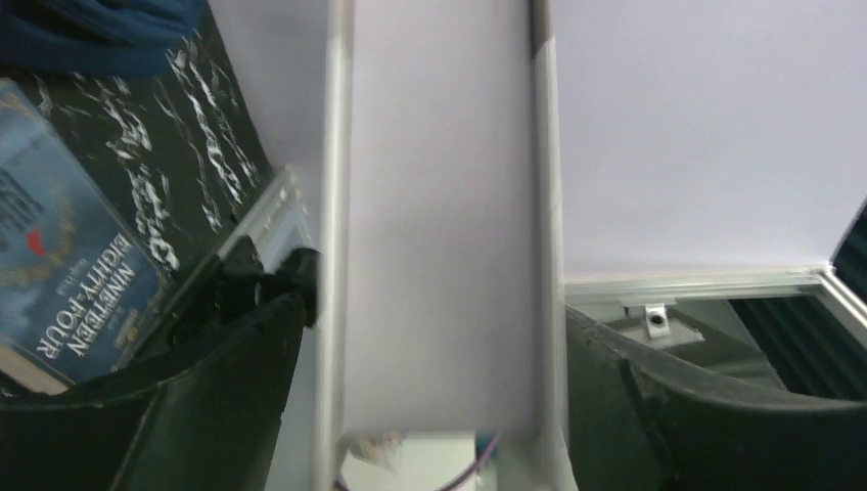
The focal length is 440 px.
In camera coordinates, the blue book has a depth of 34 cm.
With respect to the fingers, the blue book is located on the left.
